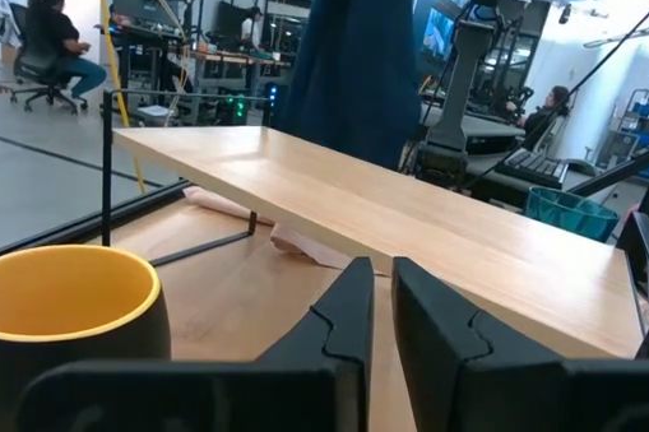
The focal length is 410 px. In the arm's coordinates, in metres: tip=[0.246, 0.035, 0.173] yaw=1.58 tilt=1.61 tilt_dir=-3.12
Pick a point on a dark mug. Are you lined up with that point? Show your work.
Dark mug: at (49, 311)
Spot straight below the gripper: (340, 429)
Error right in the image ≈ -0.157 m
Error up in the image ≈ 0.102 m
Image right, in the arm's axes = (cos(yaw), sin(yaw)) = (cos(1.58), sin(1.58)) = (-0.009, 1.000)
Image up, in the arm's axes = (-sin(yaw), cos(yaw)) = (-1.000, -0.009)
Move = error right × image right + error up × image up = -0.157 × (-0.009, 1.000) + 0.102 × (-1.000, -0.009) = (-0.101, -0.158) m
Target = tip + move = (0.246, 0.035) + (-0.101, -0.158) = (0.145, -0.123) m
Distance to move = √((-0.101)² + (-0.158)²) = 0.188 m
Lined up (within 0.02 m)? 0.188 ≥ 0.02, so no
